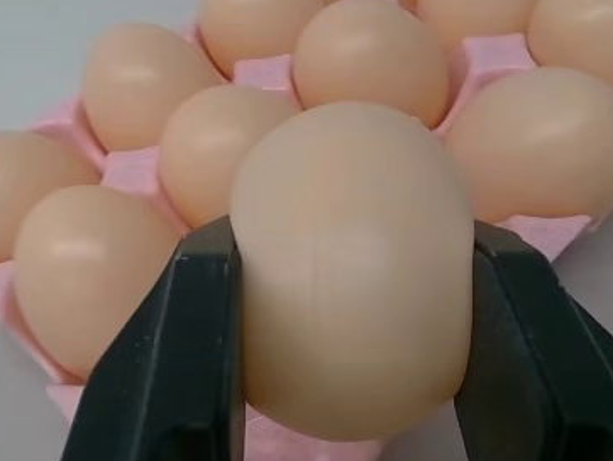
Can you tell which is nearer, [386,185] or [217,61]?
[386,185]

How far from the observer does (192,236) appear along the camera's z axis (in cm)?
8.8

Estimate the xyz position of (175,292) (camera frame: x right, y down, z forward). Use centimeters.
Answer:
(-1.5, 0.7, 7.4)

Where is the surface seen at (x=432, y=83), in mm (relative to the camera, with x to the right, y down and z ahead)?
(33, -39, 176)

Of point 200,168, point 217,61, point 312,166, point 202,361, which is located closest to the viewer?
point 202,361

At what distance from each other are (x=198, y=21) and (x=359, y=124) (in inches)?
5.28

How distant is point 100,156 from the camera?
0.611 ft

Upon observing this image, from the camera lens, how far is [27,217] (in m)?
0.147

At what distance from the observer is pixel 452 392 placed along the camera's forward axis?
0.284 ft

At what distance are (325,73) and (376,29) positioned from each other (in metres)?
0.017

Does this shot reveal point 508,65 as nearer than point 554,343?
No

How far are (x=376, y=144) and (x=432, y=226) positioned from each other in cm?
1.4

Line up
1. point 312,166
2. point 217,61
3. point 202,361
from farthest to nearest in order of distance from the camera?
1. point 217,61
2. point 312,166
3. point 202,361

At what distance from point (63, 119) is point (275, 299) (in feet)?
0.433

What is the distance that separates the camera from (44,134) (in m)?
0.188

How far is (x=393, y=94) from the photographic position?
0.172 m

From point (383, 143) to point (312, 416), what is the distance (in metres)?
0.037

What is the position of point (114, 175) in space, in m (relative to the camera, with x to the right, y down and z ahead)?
(-0.049, -0.014, 0.166)

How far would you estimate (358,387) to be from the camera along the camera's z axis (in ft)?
0.265

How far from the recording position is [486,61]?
18.3cm

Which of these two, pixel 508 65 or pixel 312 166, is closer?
pixel 312 166

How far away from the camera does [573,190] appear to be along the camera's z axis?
0.489 feet

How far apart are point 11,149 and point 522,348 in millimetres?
139
